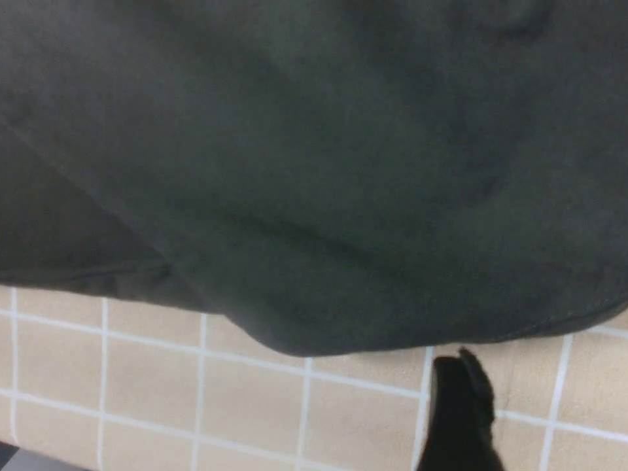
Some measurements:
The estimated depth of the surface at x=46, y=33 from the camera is 25 centimeters.
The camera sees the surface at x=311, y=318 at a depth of 23 centimeters.
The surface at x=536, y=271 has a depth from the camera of 20 centimeters.
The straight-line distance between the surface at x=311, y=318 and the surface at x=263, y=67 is 10 centimeters.
